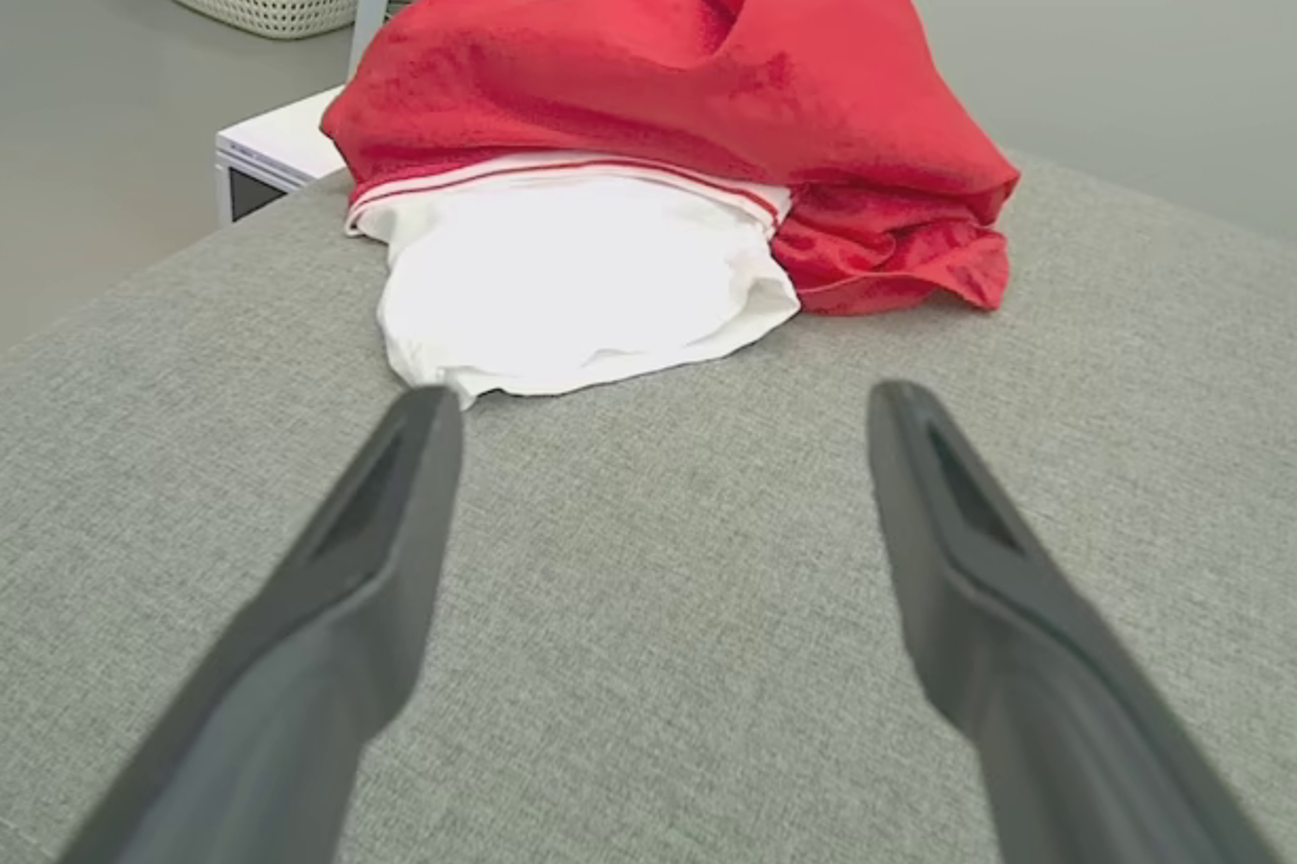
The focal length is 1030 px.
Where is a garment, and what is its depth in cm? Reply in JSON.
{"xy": [744, 72], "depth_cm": 32.7}
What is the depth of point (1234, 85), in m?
0.669
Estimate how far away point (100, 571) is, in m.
0.254
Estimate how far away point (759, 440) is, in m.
0.298
